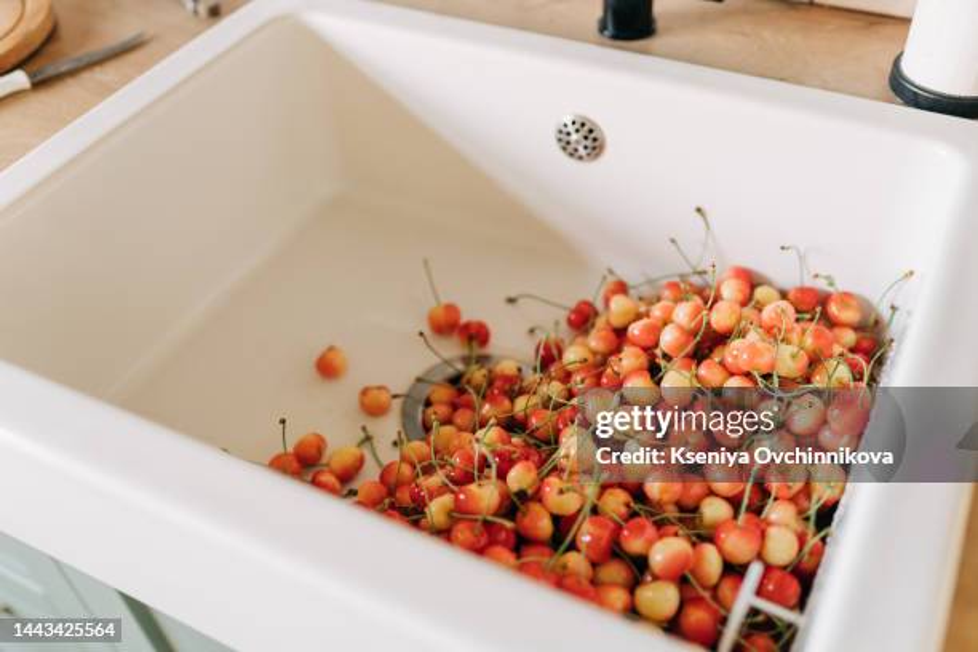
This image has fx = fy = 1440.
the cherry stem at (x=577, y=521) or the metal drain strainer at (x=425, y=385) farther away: The metal drain strainer.
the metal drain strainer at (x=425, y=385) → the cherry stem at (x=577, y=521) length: 0.24 metres.
